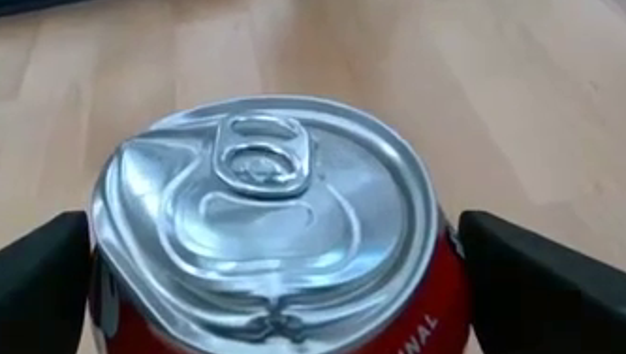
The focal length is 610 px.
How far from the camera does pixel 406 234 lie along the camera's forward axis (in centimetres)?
9.5

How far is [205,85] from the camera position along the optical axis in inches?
12.95

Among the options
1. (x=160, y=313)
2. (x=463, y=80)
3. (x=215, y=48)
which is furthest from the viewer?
(x=215, y=48)

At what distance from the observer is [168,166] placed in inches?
3.97

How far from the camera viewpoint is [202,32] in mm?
369

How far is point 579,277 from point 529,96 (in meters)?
0.232

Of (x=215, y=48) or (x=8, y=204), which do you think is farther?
(x=215, y=48)

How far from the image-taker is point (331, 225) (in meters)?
0.094

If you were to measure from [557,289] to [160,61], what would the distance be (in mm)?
304

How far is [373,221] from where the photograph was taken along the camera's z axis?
95mm

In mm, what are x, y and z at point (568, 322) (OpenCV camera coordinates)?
(32, 18, 84)

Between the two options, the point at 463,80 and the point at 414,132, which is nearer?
the point at 414,132

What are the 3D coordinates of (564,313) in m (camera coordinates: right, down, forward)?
(0.031, 0.017, 0.085)

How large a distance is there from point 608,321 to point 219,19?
336 millimetres

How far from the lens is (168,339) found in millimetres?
84

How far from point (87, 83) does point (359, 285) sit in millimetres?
297

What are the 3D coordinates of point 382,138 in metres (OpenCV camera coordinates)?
(0.011, -0.007, 0.107)

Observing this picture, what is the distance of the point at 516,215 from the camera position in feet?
0.823

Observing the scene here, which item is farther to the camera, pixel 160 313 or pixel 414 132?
pixel 414 132

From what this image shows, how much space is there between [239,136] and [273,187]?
0.042 feet

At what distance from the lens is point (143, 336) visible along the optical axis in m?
0.086

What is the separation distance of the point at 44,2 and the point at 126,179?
374mm

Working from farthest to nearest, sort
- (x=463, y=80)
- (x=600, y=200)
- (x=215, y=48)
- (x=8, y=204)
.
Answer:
(x=215, y=48), (x=463, y=80), (x=8, y=204), (x=600, y=200)
